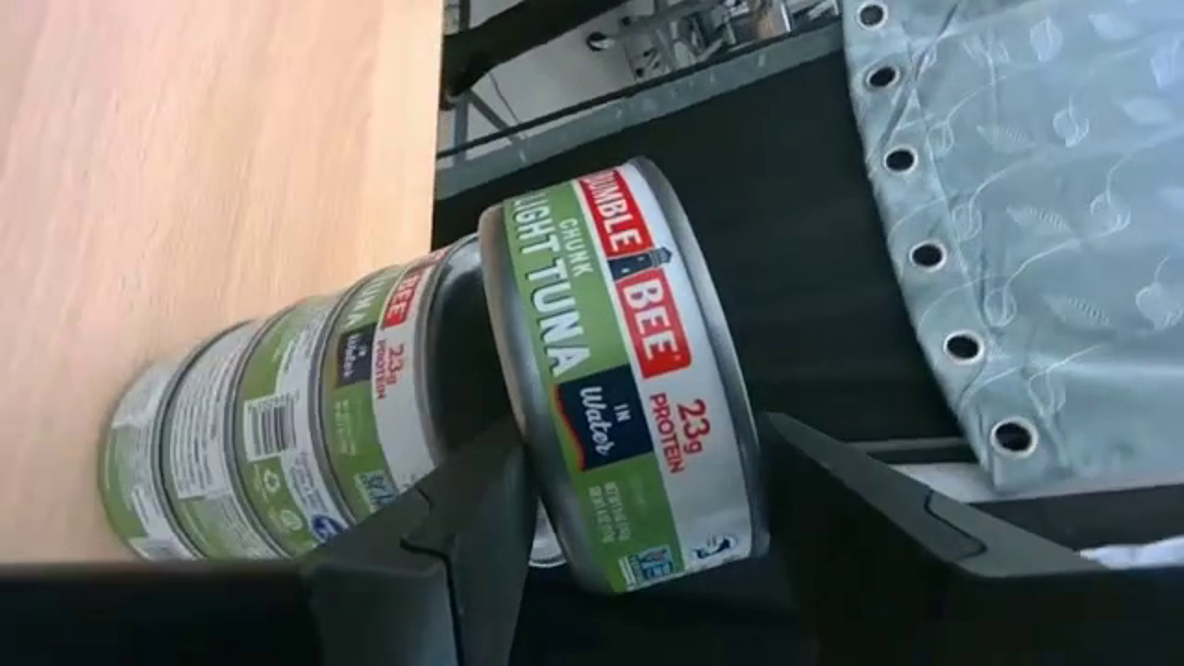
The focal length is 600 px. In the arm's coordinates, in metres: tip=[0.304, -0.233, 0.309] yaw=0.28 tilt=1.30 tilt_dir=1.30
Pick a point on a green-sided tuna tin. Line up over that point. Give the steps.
Green-sided tuna tin: pixel (620, 370)
Where the gripper would land: (129, 552)
Gap right in the picture ≈ -0.024 m, after correcting for the viewing angle (in raw pixels, the point is right of the landing spot)
Gap up in the picture ≈ 0.001 m
Picture right, in the arm's axes = (cos(yaw), sin(yaw)) = (cos(0.28), sin(0.28)) = (0.961, 0.276)
Picture up, in the arm's axes = (-sin(yaw), cos(yaw)) = (-0.276, 0.961)
Move = gap right × picture right + gap up × picture up = -0.024 × (0.961, 0.276) + 0.001 × (-0.276, 0.961) = (-0.023, -0.006) m
Goal = tip + move = (0.304, -0.233) + (-0.023, -0.006) = (0.281, -0.239) m
Length of the move = √((-0.023)² + (-0.006)²) = 0.024 m
Lined up before moving (within 0.02 m)? 0.024 ≥ 0.02, so no
